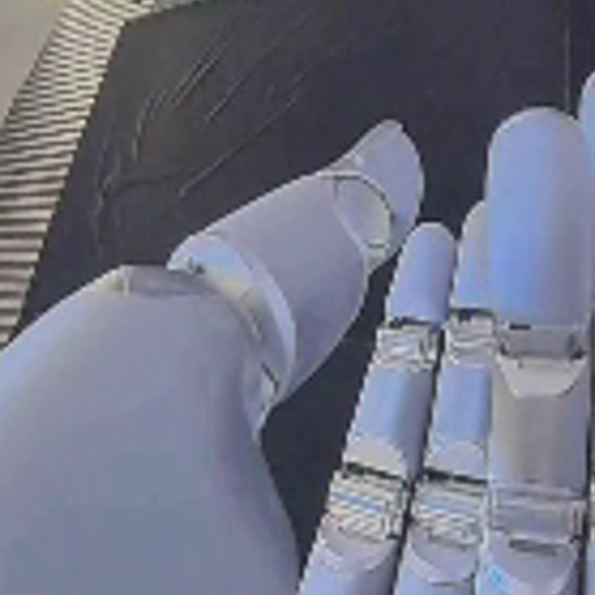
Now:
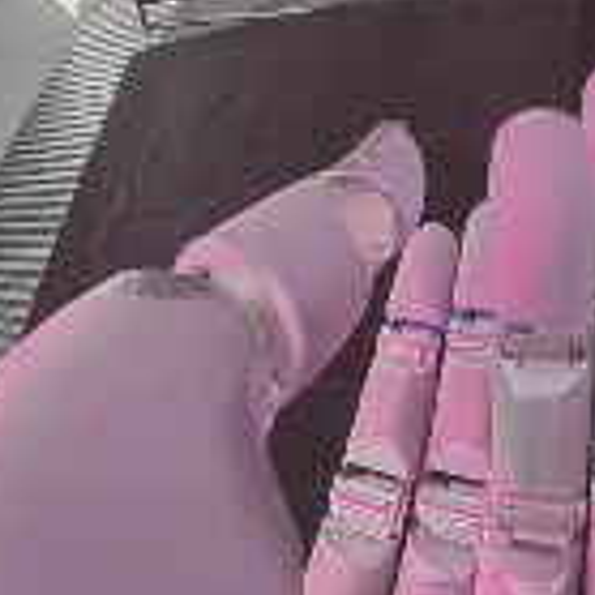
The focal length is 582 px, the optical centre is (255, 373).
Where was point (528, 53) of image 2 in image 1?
[519, 10]
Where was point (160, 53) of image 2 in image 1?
[150, 23]
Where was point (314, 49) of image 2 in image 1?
[305, 11]
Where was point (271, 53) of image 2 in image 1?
[262, 17]
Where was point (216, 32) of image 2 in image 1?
out of view
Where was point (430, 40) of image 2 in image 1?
out of view
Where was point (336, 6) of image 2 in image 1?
out of view
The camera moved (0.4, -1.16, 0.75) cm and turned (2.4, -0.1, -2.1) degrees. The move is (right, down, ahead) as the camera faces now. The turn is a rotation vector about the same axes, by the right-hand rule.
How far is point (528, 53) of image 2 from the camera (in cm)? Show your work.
Same point in image 1: (519, 10)
Lens distortion: too large to triangulate
Depth by eye ≈ 95.1 cm
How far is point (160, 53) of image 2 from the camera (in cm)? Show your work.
Same point in image 1: (150, 23)
Lens distortion: too large to triangulate
Depth by eye ≈ 142.6 cm
